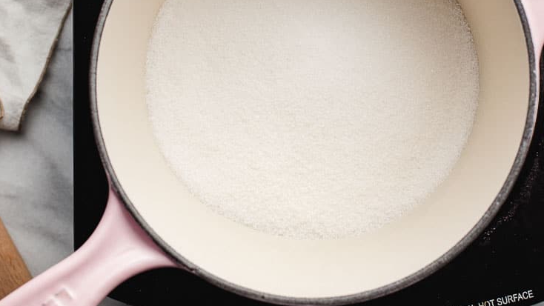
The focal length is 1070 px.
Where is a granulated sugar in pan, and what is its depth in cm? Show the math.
Pixel: (310, 78)
Edge pixels: (147, 59), (476, 95)
Span in pixels = √((476 - 147)² + (95 - 59)²) = 331 px
Real span ≈ 14.6 cm
Distance from the camera = focal length × real span / span in pixels = 1070 × 14.6 / 331 = 47.2 cm
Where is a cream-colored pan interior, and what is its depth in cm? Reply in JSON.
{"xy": [313, 255], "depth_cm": 44.9}
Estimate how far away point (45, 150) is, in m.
0.544
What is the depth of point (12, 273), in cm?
52.5
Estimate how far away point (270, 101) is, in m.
0.470
